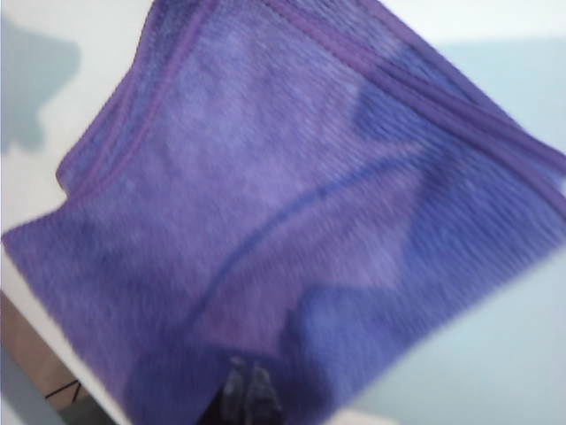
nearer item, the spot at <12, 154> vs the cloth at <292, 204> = cloth at <292, 204>
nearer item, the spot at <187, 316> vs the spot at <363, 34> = spot at <363, 34>
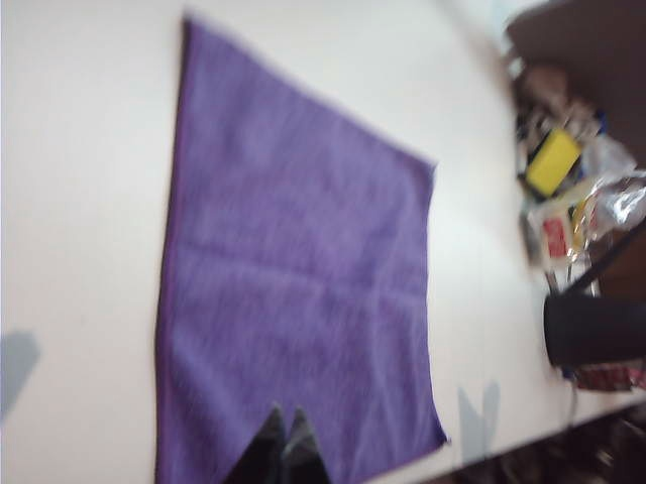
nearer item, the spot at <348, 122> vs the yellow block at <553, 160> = spot at <348, 122>
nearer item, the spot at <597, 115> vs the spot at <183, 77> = spot at <183, 77>
